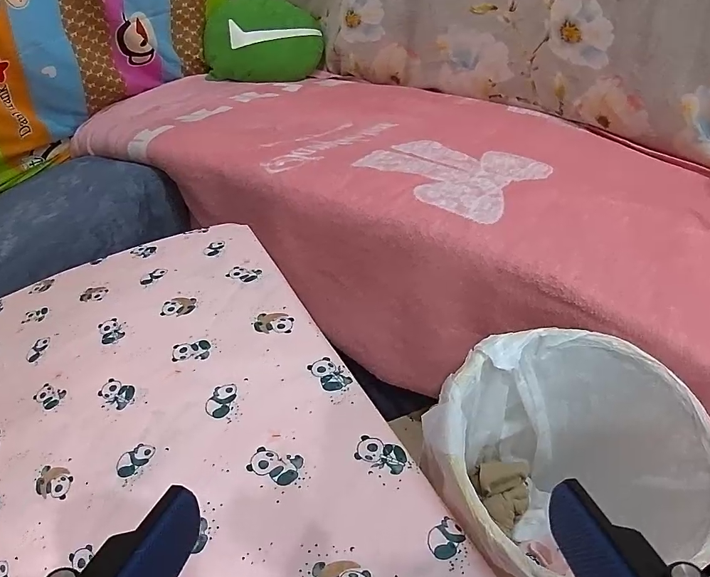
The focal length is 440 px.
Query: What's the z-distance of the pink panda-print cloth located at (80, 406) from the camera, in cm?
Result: 29.2 centimetres
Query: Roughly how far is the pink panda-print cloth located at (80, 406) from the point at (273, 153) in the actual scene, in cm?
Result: 43.0 centimetres
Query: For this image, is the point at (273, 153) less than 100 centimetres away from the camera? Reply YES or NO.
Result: YES
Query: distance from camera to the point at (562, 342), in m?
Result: 0.349 metres
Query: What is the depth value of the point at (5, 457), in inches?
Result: 9.6 inches
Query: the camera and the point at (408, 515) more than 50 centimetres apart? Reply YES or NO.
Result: NO
